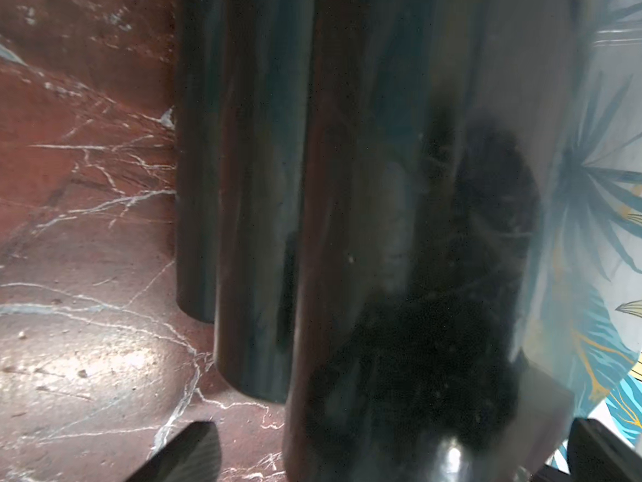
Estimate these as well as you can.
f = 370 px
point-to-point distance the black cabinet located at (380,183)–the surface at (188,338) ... 20.0 cm
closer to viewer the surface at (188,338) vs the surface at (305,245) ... The surface at (305,245)
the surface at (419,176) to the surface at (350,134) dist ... 1.6 cm
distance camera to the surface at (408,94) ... 6.5 cm
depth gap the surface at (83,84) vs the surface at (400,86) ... 11.7 cm
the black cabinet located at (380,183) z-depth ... 7.0 cm
